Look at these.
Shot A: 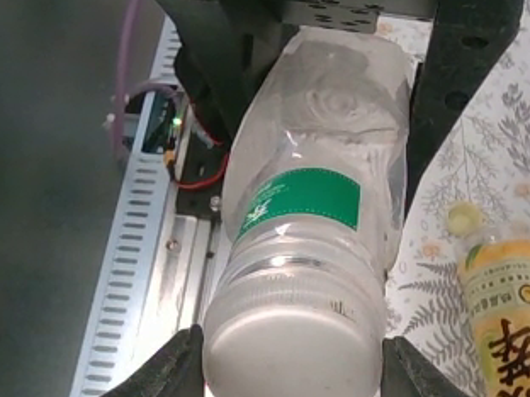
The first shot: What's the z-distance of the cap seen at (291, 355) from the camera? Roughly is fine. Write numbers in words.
Fourteen centimetres.
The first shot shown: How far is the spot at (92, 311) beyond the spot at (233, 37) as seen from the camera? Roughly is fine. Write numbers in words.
Thirty-one centimetres.
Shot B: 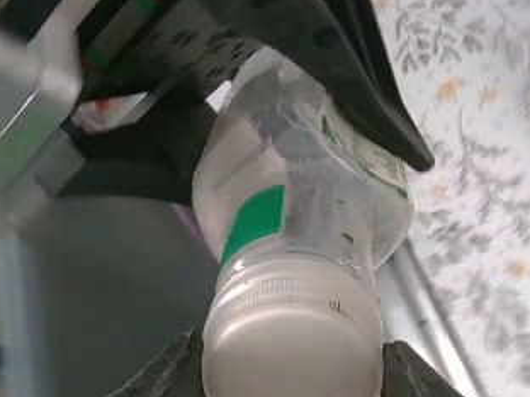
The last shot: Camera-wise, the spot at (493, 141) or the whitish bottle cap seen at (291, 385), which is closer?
The whitish bottle cap seen at (291, 385).
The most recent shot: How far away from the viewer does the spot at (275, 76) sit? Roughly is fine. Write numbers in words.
Twenty-three centimetres.
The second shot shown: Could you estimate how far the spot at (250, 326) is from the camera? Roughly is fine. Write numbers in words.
Thirteen centimetres.
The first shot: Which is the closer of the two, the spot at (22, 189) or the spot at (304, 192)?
The spot at (304, 192).
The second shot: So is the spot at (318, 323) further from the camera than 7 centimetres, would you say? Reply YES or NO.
YES.
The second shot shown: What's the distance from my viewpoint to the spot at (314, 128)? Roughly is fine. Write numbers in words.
Twenty centimetres.
